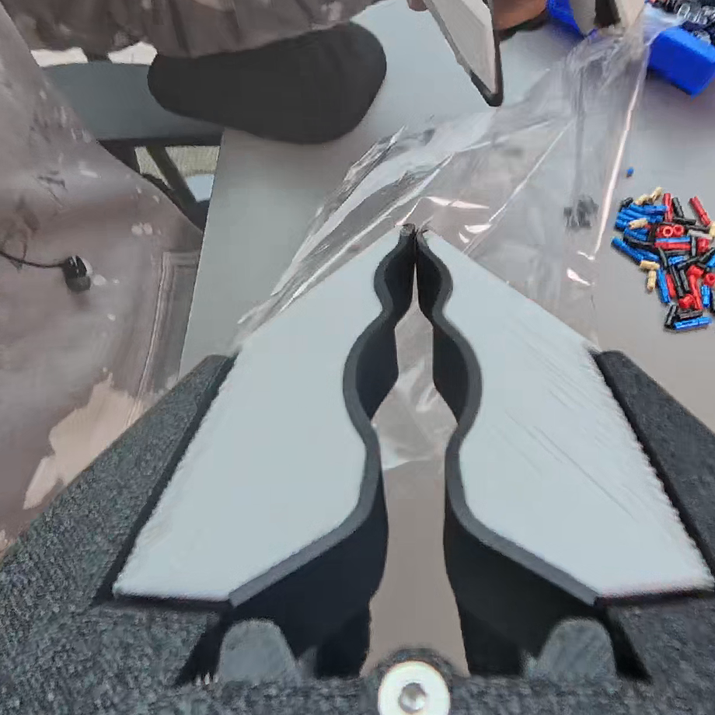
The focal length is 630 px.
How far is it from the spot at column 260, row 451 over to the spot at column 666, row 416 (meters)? 0.054 m.
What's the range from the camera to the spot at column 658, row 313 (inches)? 15.1 in.
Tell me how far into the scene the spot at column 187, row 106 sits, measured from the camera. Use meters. 0.486 m.
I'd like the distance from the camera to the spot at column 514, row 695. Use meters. 0.054 m.
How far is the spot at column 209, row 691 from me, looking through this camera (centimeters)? 5.7 cm.
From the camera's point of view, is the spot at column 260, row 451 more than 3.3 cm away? Yep.
